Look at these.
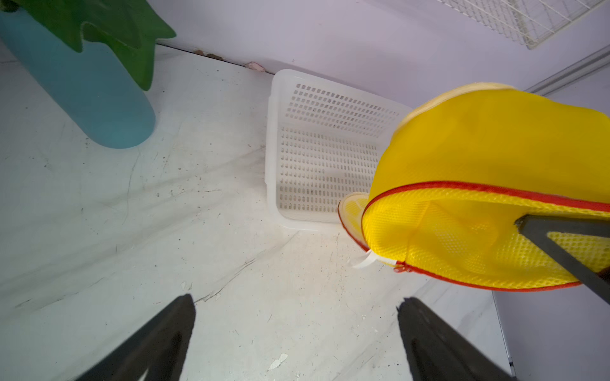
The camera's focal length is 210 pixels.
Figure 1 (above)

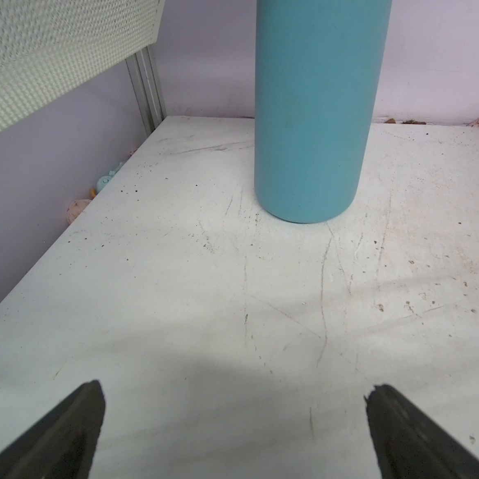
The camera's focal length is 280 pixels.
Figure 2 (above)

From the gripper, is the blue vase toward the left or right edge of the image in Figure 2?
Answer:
right
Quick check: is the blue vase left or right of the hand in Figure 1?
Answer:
left
